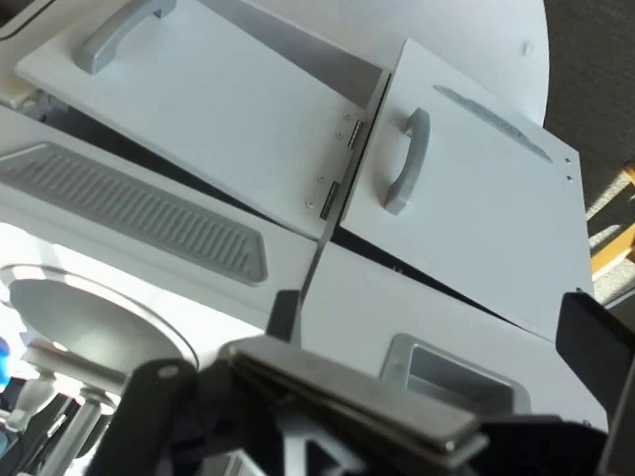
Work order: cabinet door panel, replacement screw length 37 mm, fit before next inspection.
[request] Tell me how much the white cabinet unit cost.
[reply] I can't tell the cabinet unit's price from a photo.
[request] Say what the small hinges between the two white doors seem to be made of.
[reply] They seem to be made of metal.
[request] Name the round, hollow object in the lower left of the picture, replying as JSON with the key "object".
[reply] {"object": "sink basin"}
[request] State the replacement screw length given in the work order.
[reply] 37 mm
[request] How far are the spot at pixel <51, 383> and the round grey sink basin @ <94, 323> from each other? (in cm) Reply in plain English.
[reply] approx 13.7 cm
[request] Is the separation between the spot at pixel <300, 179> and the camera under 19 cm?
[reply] nope
